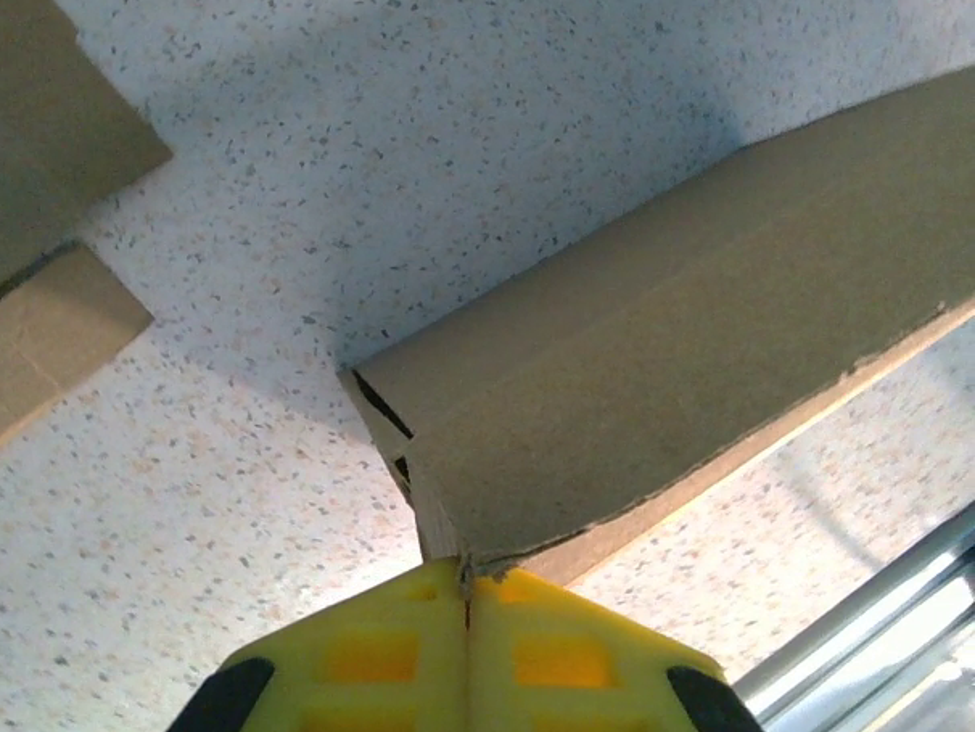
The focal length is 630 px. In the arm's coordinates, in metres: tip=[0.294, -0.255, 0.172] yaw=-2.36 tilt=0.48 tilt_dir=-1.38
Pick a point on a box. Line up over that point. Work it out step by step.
Box: pixel (44, 140)
Going straight down, the gripper lands at: (357, 423)
Offset right in the picture ≈ -0.099 m
Offset up in the picture ≈ 0.099 m
Picture right, in the arm's axes = (cos(yaw), sin(yaw)) = (cos(-2.36), sin(-2.36)) = (-0.710, -0.704)
Picture up, in the arm's axes = (-sin(yaw), cos(yaw)) = (0.704, -0.710)
Move = offset right × picture right + offset up × picture up = -0.099 × (-0.710, -0.704) + 0.099 × (0.704, -0.710) = (0.140, -0.001) m
Goal = tip + move = (0.294, -0.255) + (0.140, -0.001) = (0.434, -0.256) m
Distance to move = √(0.140² + (-0.001)²) = 0.140 m
Already lined up (within 0.02 m)? 0.140 ≥ 0.02, so no
